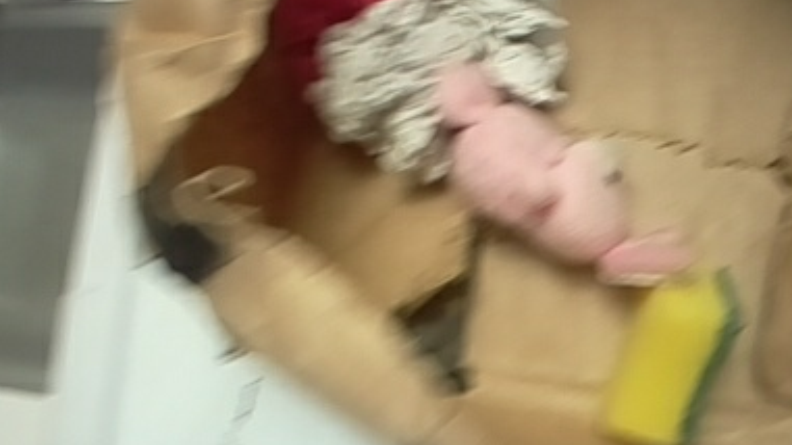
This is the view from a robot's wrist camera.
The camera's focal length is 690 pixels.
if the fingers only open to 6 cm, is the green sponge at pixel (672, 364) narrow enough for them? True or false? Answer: true
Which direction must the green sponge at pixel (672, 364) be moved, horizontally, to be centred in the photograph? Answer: left
